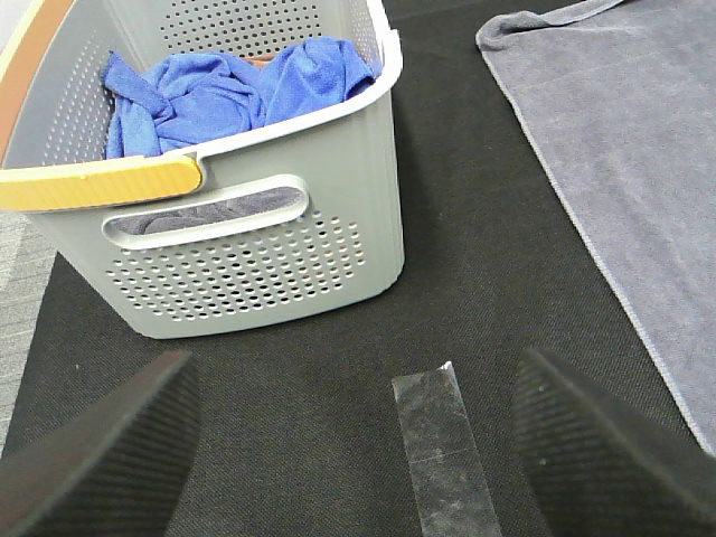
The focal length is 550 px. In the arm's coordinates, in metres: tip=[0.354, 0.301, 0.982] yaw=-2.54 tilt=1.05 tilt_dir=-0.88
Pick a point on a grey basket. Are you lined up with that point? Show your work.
Grey basket: at (258, 224)
Spot straight below the gripper: below the image
Gap right in the image ~ -0.075 m
Gap up in the image ~ 0.166 m
Image right, in the arm's axes = (cos(yaw), sin(yaw)) = (cos(-2.54), sin(-2.54)) = (-0.824, -0.566)
Image up, in the arm's axes = (-sin(yaw), cos(yaw)) = (0.566, -0.824)
Move = gap right * image right + gap up * image up = -0.075 * (-0.824, -0.566) + 0.166 * (0.566, -0.824) = (0.156, -0.094) m
New position = tip + move = (0.354, 0.301) + (0.156, -0.094) = (0.510, 0.207) m
Length of the move = sqrt(0.156**2 + (-0.094)**2) = 0.182 m
Lined up (within 0.02 m)? 0.182 >= 0.02, so no
